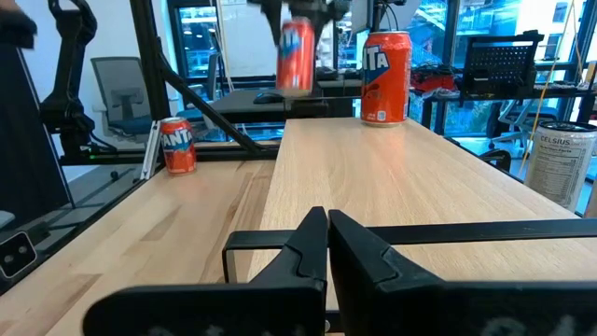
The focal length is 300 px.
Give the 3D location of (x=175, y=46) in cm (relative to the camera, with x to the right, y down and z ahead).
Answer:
(-145.8, -139.4, 341.2)

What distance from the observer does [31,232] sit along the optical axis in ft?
1.275

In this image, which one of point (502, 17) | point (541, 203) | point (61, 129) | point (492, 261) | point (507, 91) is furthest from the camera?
point (502, 17)

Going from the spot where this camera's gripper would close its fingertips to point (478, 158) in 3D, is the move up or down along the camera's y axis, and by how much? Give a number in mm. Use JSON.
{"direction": "up", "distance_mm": 29}

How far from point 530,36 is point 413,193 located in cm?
221.6

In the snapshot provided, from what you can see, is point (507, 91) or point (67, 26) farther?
point (507, 91)

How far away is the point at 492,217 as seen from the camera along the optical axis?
7.30 inches

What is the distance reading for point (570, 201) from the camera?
1.186ft

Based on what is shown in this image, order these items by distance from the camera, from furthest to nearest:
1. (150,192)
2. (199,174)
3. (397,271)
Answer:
(199,174) → (150,192) → (397,271)

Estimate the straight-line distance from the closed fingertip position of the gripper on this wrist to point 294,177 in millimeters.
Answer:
152

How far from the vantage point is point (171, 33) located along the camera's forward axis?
3.369 metres

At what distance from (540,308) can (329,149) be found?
0.298 metres

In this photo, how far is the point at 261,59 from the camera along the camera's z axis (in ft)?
10.764

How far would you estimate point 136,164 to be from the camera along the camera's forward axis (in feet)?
2.590

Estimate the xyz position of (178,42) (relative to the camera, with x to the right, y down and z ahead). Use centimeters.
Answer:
(-142.5, -143.5, 340.8)

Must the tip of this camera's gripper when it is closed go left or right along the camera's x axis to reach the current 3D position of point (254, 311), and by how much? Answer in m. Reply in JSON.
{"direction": "left", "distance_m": 0.016}

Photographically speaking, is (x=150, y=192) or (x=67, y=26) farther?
(x=67, y=26)

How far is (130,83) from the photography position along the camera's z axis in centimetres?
254.9

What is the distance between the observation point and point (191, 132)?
70.7cm

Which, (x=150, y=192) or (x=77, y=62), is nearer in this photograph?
(x=150, y=192)

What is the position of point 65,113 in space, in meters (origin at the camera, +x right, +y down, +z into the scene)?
(-0.600, -0.139, 0.751)

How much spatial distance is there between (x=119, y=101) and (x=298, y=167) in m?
2.760

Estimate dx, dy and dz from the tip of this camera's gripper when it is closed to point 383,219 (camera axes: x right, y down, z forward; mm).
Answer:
(40, 13, 80)

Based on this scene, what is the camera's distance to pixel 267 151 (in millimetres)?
784

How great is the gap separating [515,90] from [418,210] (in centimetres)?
218.8

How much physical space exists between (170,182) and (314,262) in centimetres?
65.2

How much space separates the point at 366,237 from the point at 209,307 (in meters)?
0.052
